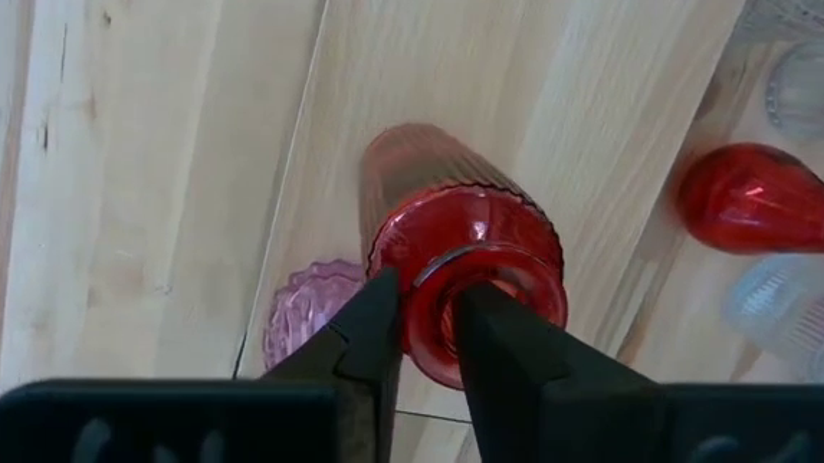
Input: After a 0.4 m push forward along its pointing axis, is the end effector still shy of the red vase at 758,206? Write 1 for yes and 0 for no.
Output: 0
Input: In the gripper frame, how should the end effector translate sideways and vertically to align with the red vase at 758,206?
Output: Move the gripper 192 mm right and 31 mm down.
